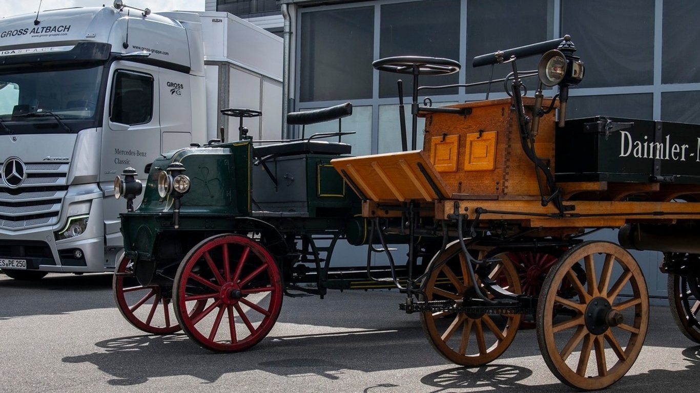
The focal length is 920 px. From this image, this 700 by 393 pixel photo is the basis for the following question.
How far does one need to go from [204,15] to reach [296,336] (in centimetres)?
700

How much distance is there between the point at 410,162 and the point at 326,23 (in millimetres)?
8559

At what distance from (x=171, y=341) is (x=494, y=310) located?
2998 millimetres

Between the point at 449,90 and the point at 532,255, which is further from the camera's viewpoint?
the point at 449,90

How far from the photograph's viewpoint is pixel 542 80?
5473 millimetres

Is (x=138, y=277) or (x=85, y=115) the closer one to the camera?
(x=138, y=277)

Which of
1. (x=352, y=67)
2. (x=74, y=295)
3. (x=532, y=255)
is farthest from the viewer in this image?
(x=352, y=67)

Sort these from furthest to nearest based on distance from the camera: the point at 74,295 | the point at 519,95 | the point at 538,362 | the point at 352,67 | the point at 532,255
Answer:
1. the point at 352,67
2. the point at 74,295
3. the point at 532,255
4. the point at 538,362
5. the point at 519,95

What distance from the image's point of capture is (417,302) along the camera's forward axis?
5.91 metres

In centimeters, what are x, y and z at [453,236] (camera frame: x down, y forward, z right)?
(27, 614, 69)

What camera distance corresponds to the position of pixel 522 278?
8.53 m

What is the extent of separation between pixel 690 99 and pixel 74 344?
7823 millimetres

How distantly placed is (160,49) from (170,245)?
532 cm

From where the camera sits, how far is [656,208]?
6023 mm

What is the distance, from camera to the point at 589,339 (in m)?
5.53

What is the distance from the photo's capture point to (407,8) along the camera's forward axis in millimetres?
13094

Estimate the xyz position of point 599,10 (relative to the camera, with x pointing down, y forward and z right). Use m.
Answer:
(-2.41, 11.86, 3.23)

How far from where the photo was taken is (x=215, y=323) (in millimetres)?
6781

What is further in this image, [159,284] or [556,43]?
[159,284]

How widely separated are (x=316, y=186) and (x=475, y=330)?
2019mm

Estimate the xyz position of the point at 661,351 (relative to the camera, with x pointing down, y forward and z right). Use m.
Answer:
(1.21, 7.18, 2.44)

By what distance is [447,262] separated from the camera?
6.86 m

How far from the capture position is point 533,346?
24.4 feet
